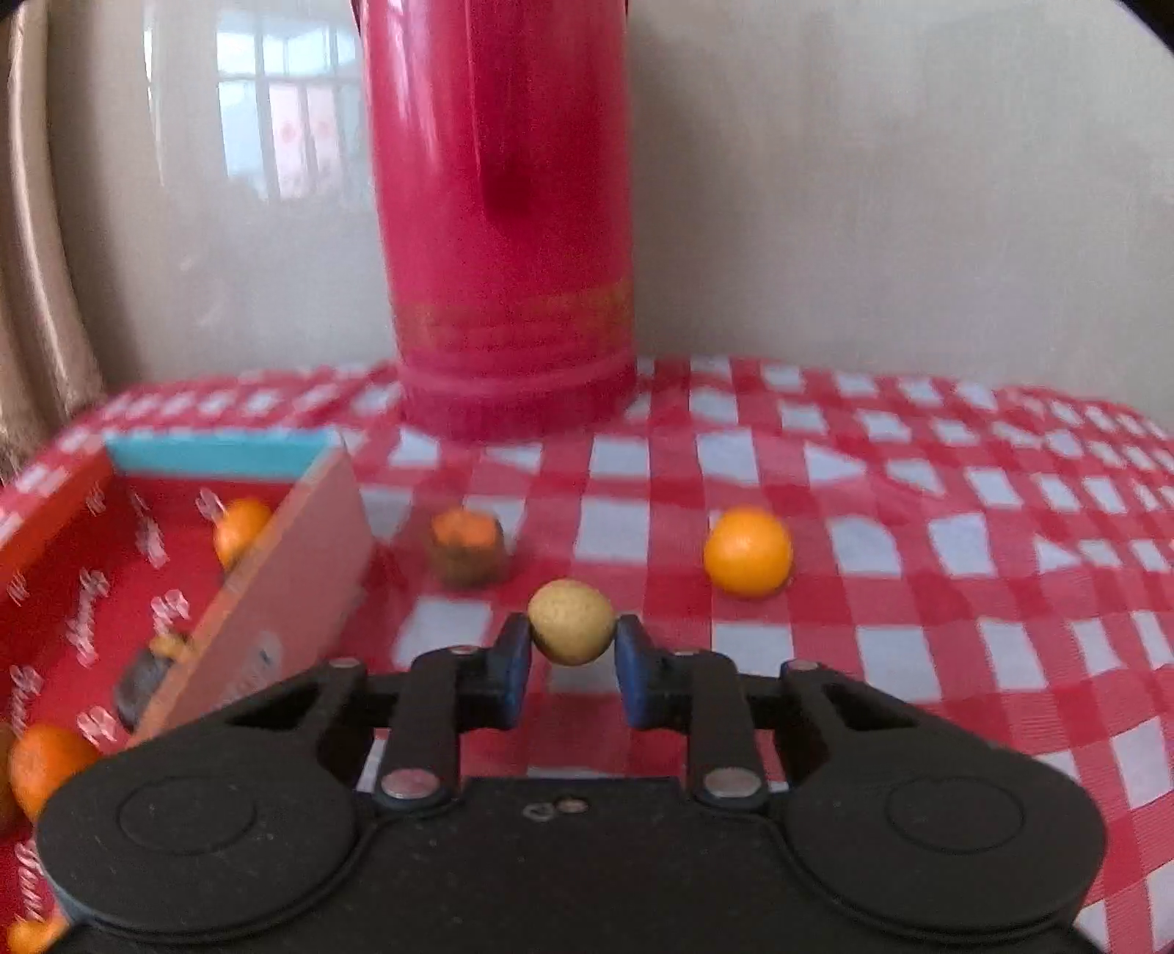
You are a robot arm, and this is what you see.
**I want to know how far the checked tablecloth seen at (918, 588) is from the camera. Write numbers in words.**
nineteen centimetres

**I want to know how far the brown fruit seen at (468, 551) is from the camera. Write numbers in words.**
twenty centimetres

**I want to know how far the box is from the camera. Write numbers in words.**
sixteen centimetres

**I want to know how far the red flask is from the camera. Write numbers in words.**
twenty-three centimetres

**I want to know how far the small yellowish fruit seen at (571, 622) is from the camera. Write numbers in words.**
thirteen centimetres

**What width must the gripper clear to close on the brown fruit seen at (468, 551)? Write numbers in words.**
three centimetres

